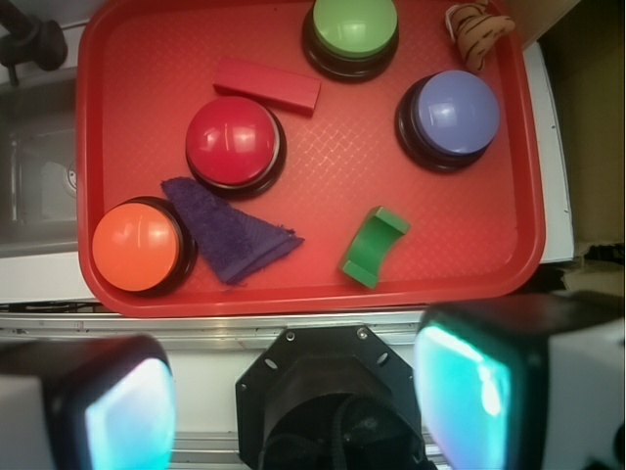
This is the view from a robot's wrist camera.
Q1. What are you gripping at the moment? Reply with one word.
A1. Nothing

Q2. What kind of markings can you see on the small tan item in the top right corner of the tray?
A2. It has dark stripes.

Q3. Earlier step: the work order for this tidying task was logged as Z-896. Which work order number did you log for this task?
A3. The work order number was Z-896.

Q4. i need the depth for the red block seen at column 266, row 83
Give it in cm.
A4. roughly 27 cm

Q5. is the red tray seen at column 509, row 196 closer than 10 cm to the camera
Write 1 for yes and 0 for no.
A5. 0

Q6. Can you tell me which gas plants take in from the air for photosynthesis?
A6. Plants take in carbon dioxide for photosynthesis.

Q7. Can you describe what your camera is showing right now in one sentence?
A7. A red tray beside a small sink holds four round buttons in red, orange, green and blue, along with a red block, a green arch-shaped block, a purple cloth and a small tan toy, with my gripper at the bottom of the view.

